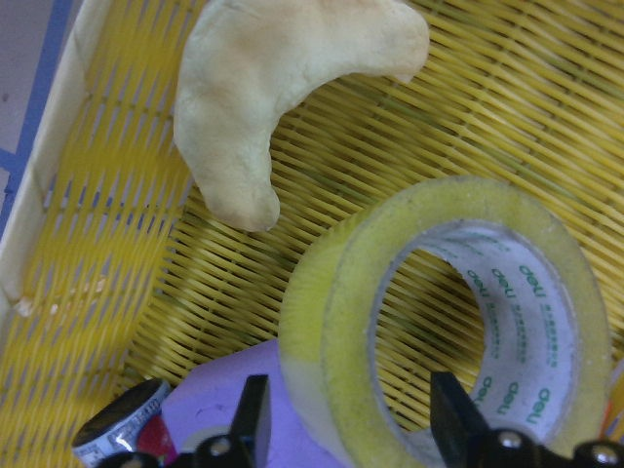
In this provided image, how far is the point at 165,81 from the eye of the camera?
0.635ft

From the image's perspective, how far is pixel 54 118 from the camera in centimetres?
16.7

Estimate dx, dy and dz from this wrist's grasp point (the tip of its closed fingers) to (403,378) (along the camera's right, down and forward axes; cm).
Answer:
(3.3, 1.5, 6.9)

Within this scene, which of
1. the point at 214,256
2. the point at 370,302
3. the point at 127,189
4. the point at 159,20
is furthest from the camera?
the point at 214,256

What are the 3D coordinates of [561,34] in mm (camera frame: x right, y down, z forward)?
(106, -86, 193)

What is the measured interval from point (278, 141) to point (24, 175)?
0.106 metres

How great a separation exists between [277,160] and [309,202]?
0.026 m

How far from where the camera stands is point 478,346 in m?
0.218

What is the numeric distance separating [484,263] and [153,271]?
162 mm

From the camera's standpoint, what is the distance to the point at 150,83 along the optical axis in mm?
189

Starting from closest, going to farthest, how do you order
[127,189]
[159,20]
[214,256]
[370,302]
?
[370,302], [159,20], [127,189], [214,256]

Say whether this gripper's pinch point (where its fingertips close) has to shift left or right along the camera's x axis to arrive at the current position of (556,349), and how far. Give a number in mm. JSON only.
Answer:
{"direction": "right", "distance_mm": 77}

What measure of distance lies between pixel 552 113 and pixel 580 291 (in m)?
0.083

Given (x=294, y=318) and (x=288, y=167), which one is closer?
(x=294, y=318)

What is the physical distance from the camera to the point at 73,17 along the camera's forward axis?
229mm

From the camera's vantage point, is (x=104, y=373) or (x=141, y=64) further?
(x=104, y=373)

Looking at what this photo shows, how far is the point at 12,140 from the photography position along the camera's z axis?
0.245 m

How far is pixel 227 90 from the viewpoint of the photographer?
0.592 ft

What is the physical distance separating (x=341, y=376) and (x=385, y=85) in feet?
0.446

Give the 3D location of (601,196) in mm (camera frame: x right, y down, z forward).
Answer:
(127, -17, 200)

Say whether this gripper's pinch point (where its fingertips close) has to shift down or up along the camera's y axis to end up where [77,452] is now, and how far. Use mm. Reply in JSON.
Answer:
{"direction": "down", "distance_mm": 39}

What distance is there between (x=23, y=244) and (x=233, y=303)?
0.320 feet

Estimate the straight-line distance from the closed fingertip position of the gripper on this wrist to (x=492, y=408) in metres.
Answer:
0.063

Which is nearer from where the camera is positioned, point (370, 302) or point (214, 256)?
point (370, 302)

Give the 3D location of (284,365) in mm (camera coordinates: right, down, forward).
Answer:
(-11, 47, 164)

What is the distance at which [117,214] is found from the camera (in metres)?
0.205

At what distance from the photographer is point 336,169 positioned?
21.8cm
